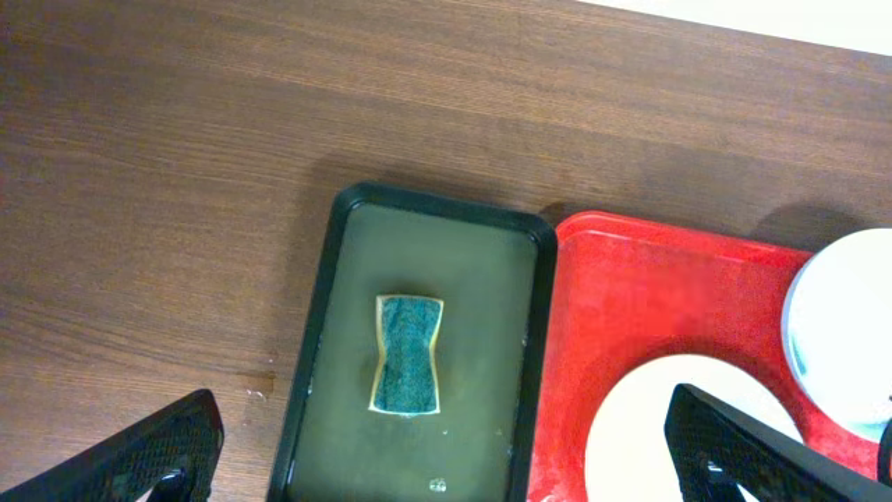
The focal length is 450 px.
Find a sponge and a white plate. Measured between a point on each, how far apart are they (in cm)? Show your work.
Sponge: pixel (410, 314), depth ≈ 36.0 cm
White plate: pixel (630, 469), depth ≈ 37.9 cm
Difference across the image ≈ 22.7 cm
Depth difference = 37.9 - 36.0 = 1.9 cm
Straight-line distance = √(difference across the image² + depth difference²) = √(22.7² + 1.9²) = 22.8 cm
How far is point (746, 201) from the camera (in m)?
0.45
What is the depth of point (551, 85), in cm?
45.3
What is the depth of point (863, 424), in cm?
39.8
